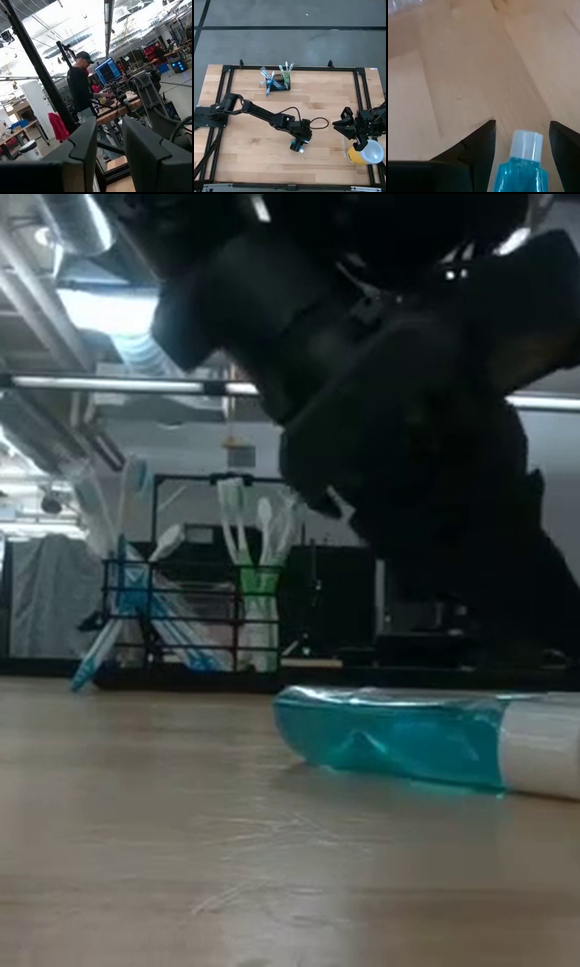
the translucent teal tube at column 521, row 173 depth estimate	0.12 m
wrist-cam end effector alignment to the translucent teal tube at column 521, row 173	left: 0.00 m, down: 0.03 m
